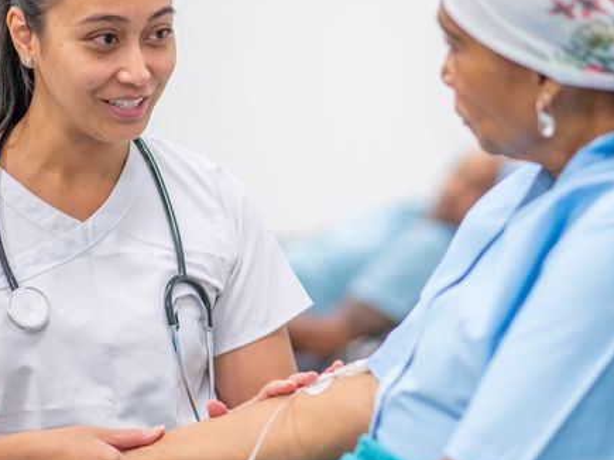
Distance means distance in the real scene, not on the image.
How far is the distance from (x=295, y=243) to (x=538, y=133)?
2.57 meters

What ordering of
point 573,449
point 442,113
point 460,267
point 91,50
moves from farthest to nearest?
point 442,113 → point 91,50 → point 460,267 → point 573,449

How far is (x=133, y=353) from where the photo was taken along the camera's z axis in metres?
1.72

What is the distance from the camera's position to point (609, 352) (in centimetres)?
118

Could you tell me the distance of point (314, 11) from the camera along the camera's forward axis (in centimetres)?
407

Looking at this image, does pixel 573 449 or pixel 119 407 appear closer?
pixel 573 449

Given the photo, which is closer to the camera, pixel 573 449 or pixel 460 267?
pixel 573 449

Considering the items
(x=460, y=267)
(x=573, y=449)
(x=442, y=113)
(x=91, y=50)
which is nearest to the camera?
(x=573, y=449)

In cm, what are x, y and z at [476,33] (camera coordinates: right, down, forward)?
(15, -18, 130)

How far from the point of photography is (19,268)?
1712mm

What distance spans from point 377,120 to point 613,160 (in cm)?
280

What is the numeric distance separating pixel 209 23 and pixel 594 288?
9.59ft

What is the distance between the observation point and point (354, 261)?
145 inches

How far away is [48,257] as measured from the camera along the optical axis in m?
1.73

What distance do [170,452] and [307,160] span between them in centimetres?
255

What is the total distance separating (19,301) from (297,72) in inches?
96.3

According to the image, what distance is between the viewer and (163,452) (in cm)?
156

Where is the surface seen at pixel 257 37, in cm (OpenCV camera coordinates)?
(-14, -54, 403)

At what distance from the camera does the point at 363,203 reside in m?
4.07

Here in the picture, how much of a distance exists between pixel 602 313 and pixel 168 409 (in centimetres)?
71

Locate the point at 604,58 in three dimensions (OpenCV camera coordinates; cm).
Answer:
(26, -15, 126)

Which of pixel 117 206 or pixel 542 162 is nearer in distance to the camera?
pixel 542 162

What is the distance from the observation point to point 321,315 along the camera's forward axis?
3.50 m
